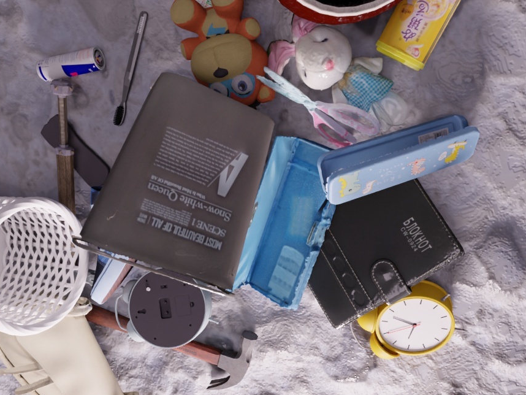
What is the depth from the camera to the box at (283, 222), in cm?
75.4
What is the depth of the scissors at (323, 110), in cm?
71.1
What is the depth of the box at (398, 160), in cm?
71.2
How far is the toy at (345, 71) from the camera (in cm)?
71.2
